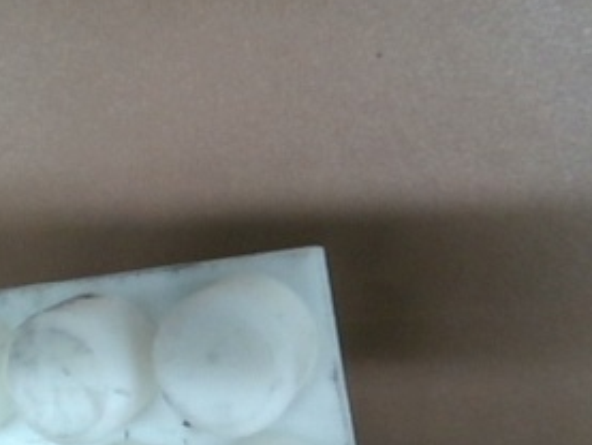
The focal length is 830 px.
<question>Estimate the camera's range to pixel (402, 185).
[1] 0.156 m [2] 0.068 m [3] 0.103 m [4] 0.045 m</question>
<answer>[1] 0.156 m</answer>
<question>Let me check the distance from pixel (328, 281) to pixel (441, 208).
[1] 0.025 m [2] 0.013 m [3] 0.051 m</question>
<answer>[1] 0.025 m</answer>
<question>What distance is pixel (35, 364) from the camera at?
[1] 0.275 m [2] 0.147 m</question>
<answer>[2] 0.147 m</answer>
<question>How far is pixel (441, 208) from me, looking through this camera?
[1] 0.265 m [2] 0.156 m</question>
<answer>[2] 0.156 m</answer>
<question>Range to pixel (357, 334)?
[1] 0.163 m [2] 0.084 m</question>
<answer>[1] 0.163 m</answer>
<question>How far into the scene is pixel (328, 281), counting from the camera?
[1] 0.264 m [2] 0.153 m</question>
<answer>[2] 0.153 m</answer>
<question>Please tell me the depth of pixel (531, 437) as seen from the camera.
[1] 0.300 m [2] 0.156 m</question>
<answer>[2] 0.156 m</answer>
